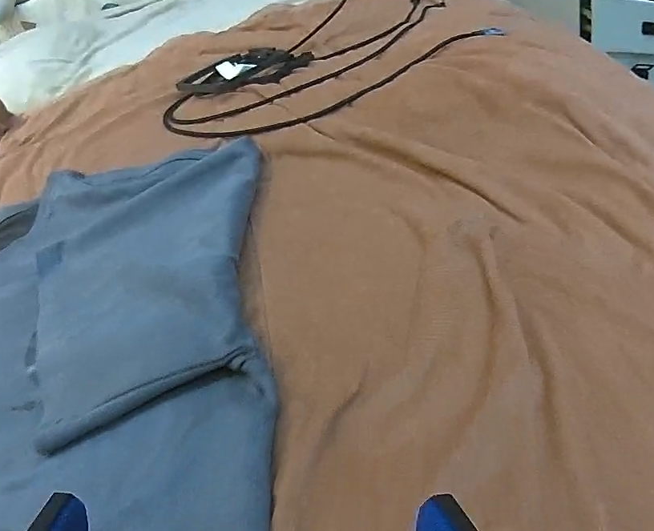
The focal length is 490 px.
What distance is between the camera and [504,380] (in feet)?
0.778

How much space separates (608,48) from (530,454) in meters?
1.167

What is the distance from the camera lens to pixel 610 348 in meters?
0.250

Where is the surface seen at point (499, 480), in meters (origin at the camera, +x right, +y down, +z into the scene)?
(0.080, 0.091, 0.206)

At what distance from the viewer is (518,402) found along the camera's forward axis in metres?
0.230

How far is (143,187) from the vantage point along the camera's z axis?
1.298 feet

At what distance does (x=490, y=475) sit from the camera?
208 millimetres

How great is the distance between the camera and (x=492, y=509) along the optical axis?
19.7cm

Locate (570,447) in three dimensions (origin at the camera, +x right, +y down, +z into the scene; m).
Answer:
(0.119, 0.079, 0.215)

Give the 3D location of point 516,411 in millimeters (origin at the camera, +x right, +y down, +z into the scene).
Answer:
(92, 65, 227)

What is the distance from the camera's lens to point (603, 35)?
990 millimetres

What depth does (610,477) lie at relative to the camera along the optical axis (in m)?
0.200

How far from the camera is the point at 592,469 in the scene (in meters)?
0.205

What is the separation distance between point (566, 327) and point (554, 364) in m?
0.027

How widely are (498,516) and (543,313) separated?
11.6cm
